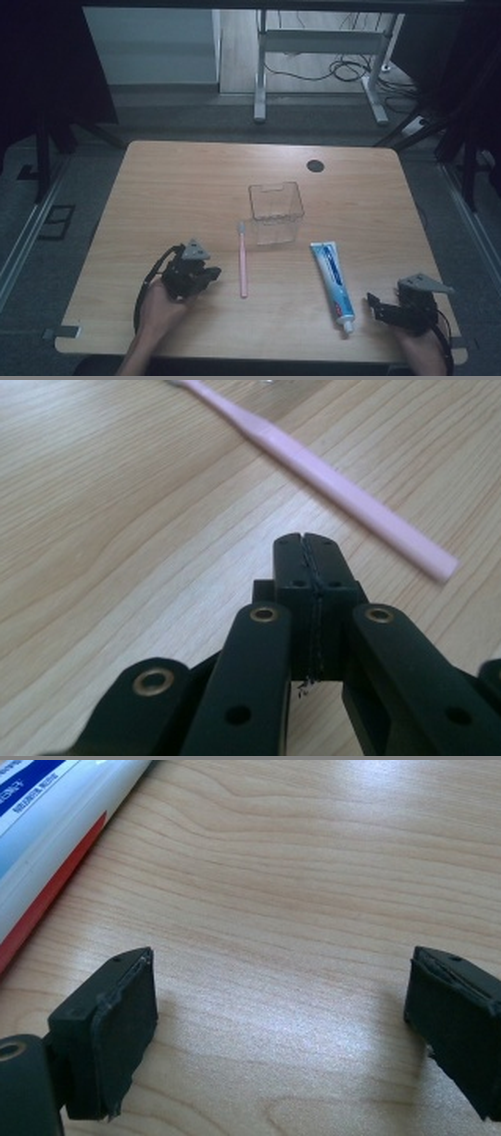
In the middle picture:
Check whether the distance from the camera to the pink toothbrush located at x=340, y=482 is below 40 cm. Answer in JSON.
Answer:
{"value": true}
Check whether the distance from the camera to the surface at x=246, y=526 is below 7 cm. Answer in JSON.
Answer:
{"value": false}
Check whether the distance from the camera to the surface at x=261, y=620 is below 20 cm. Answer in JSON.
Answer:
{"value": true}
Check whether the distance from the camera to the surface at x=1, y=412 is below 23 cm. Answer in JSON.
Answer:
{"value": true}
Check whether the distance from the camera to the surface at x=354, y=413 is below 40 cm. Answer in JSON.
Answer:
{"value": true}
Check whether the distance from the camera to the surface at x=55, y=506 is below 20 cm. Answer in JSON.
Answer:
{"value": true}
